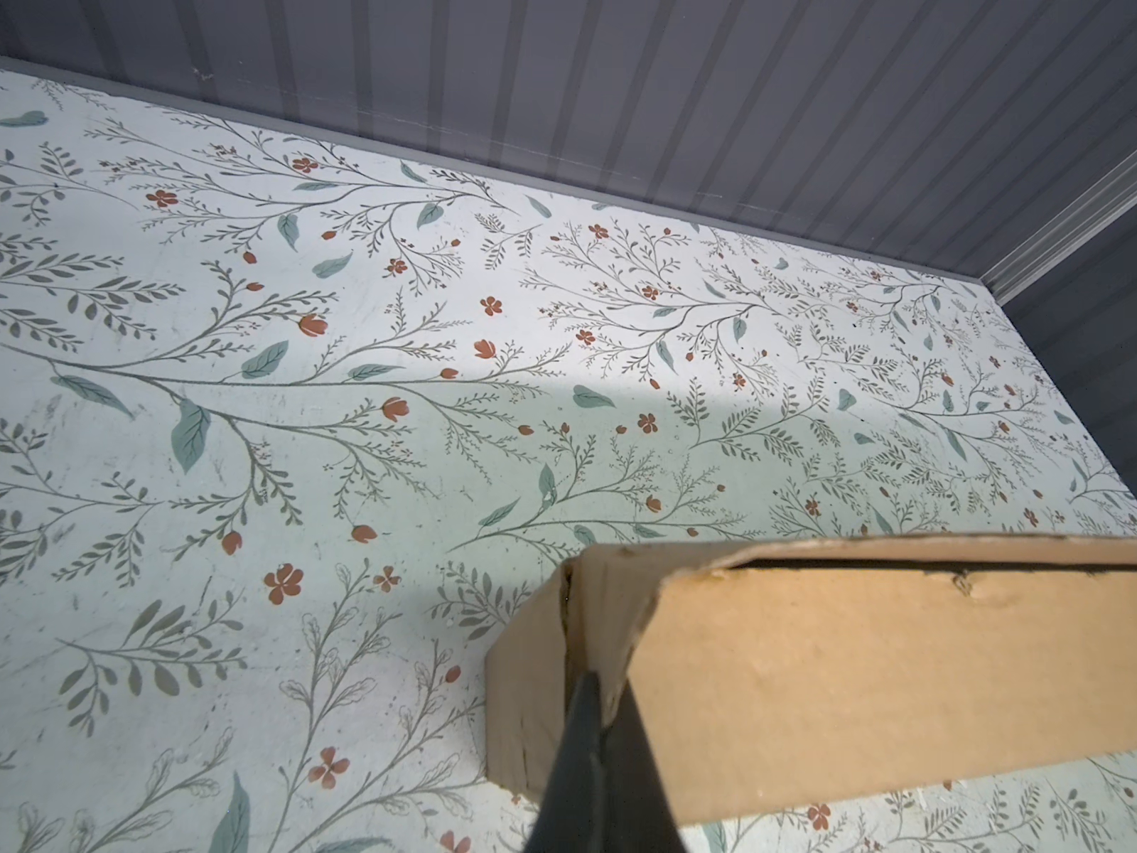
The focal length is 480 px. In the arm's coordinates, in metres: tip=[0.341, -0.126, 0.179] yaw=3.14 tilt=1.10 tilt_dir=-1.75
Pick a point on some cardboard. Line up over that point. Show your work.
Cardboard: at (853, 667)
Going straight down, the gripper lands at: (483, 750)
Offset right in the image ≈ 0.069 m
Offset up in the image ≈ 0.010 m
Image right, in the arm's axes = (cos(yaw), sin(yaw)) = (cos(3.14), sin(3.14)) = (-1.000, 0.002)
Image up, in the arm's axes = (-sin(yaw), cos(yaw)) = (-0.002, -1.000)
Move = offset right · image right + offset up · image up = 0.069 · (-1.000, 0.002) + 0.010 · (-0.002, -1.000) = (-0.069, -0.010) m
Goal = tip + move = (0.341, -0.126) + (-0.069, -0.010) = (0.272, -0.136) m
Distance to move = √((-0.069)² + (-0.010)²) = 0.070 m
Lined up to begin with (within 0.02 m)? 0.070 ≥ 0.02, so no
